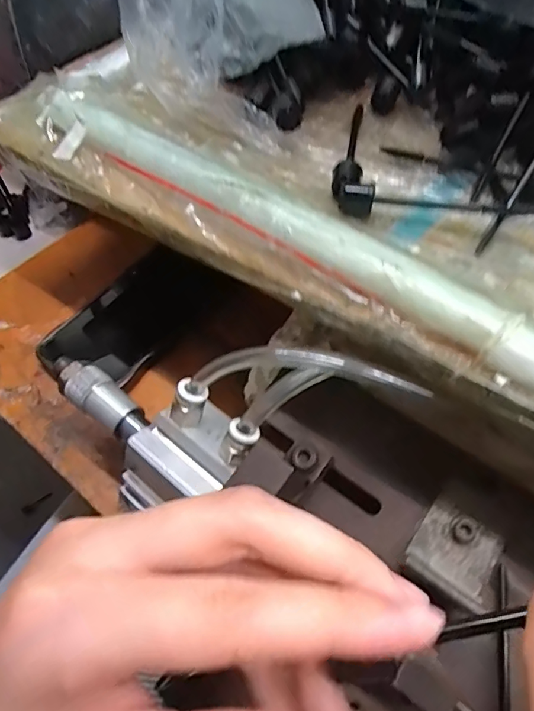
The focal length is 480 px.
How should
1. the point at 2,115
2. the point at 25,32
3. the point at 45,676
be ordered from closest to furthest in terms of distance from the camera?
the point at 45,676, the point at 2,115, the point at 25,32

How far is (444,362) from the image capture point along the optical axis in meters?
0.18

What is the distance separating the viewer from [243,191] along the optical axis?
22.4 cm

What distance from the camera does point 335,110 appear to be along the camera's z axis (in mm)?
290

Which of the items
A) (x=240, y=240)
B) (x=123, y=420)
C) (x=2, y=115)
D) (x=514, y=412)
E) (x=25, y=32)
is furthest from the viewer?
(x=25, y=32)

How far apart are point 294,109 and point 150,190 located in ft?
0.29

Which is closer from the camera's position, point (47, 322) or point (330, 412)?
point (330, 412)

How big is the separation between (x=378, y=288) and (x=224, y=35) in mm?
161

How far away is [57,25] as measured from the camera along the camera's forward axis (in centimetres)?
34.7

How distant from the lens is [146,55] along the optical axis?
0.862 feet

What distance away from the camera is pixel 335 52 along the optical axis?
0.29 meters

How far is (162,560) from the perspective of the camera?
0.11m

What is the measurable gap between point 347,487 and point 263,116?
0.692 ft

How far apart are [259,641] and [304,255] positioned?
0.15 metres

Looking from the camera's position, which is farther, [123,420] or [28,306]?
[28,306]

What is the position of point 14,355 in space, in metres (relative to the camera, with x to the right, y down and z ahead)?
(-0.195, 0.000, 0.368)

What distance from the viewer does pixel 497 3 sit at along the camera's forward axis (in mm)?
224

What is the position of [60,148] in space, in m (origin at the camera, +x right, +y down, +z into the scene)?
(-0.120, -0.121, 0.278)

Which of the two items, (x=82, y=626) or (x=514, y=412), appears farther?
(x=514, y=412)

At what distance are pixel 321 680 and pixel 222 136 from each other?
270 millimetres

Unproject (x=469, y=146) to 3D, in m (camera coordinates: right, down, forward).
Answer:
(0.105, -0.108, 0.247)

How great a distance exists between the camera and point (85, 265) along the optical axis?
1.344 feet

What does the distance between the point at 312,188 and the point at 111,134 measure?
0.389 ft
